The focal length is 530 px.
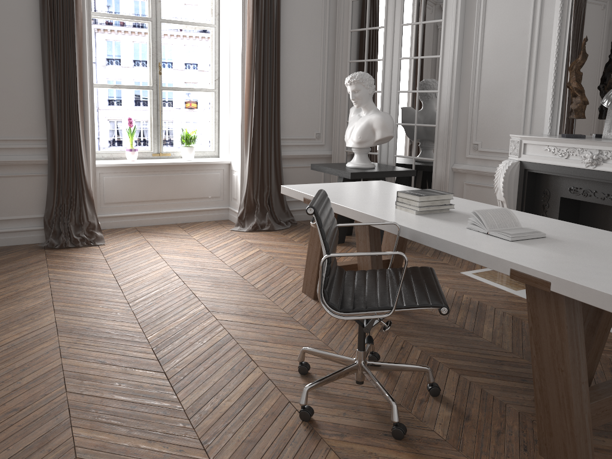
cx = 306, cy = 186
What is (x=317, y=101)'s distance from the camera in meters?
6.11

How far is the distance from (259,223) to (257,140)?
2.92 ft

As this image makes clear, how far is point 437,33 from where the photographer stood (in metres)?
5.09

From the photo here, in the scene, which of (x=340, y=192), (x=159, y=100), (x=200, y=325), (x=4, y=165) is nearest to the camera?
(x=200, y=325)

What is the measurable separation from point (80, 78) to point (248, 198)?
2.03m

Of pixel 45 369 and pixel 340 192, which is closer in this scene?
pixel 45 369

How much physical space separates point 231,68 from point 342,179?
189cm

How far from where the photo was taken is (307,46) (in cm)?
595

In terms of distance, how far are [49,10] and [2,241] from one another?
2.11 meters

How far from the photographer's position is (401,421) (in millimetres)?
2252

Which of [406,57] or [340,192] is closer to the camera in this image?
[340,192]

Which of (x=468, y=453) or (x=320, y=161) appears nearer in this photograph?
(x=468, y=453)

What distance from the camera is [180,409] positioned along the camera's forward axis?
230 centimetres

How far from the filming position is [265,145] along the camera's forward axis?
225 inches

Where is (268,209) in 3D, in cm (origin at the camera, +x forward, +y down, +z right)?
(574, 25, -41)

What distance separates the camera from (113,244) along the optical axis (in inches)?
194

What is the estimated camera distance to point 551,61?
4.37m

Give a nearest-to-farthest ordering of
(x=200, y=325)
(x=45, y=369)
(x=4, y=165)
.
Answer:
1. (x=45, y=369)
2. (x=200, y=325)
3. (x=4, y=165)

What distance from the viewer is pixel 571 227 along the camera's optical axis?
8.78 feet

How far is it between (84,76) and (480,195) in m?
3.85

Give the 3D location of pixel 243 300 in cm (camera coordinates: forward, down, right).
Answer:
(361, 78, -43)

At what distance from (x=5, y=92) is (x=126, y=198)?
1.53 m

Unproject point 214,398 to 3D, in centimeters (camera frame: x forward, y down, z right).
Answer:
(239, 96, -41)
